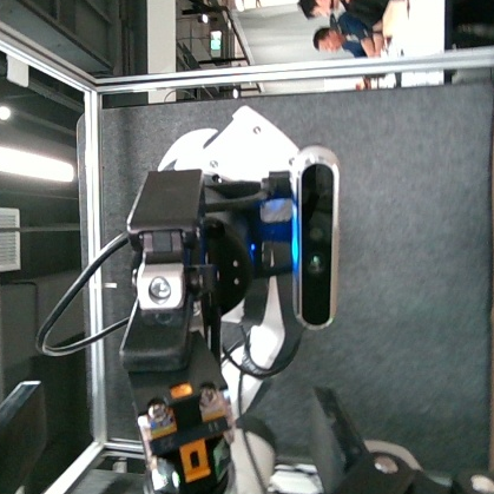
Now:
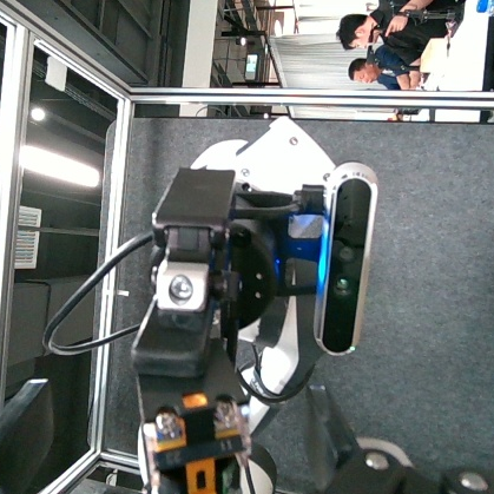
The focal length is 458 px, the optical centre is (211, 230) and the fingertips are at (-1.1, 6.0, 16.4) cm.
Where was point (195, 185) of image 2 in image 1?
[164, 188]
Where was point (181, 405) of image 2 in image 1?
[169, 396]
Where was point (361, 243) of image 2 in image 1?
[328, 223]
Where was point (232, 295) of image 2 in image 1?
[210, 286]
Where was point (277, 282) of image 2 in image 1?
[253, 267]
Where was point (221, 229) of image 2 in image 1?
[191, 229]
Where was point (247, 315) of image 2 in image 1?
[227, 301]
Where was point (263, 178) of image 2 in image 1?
[232, 168]
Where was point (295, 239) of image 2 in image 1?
[268, 224]
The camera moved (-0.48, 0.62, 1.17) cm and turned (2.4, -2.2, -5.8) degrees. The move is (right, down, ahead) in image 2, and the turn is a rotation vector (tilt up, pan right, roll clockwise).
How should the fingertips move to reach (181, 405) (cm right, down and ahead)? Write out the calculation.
Same point in image 1: (169, 396)
Lens distortion: small, but the shift is too small to rely on once the turn is undone
Depth by eye ≈ 12.9 cm
Right of the camera = (x - centre x) * depth / focal length = (181 - 211) * 12.9 / 458 = -0.8 cm
Down from the camera = (y - centre y) * depth / focal length = (405 - 230) * 12.9 / 458 = 4.9 cm
From the fingertips = (right, down, depth) - fingertips = (-0.8, 4.9, 12.9) - (-1.1, 6.0, 16.4) = (0.3, -1.1, -3.5) cm
Is that point where the fingertips would close? maybe
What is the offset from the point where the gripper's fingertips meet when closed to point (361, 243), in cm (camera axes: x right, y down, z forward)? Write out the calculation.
Same point in image 1: (328, 223)
Lens distortion: small
With the camera's turn undone = (328, 223) rotated by (-2.4, 2.2, 5.8) degrees = (346, 255)
Disparity in x = 346 - 361 = -15 px
Pixels from centre = 346 - 211 = 135 px
Depth = (focal length * move right - pixels from centre * move ahead) / disparity = (458 * (-0.48) - 135 * 1.17) / (-15) = (-219.84 - 157.95) / (-15) = -377.79 / (-15) = 25.2 cm
Right of the camera = (x - centre x) * depth / focal length = (361 - 211) * 25.2 / 458 = 8.3 cm
Down from the camera = (y - centre y) * depth / focal length = (243 - 230) * 25.2 / 458 = 0.7 cm
From the fingertips = (right, down, depth) - fingertips = (8.3, 0.7, 25.2) - (-1.1, 6.0, 16.4) = (9.4, -5.3, 8.8) cm
Is that point where the fingertips would close? no
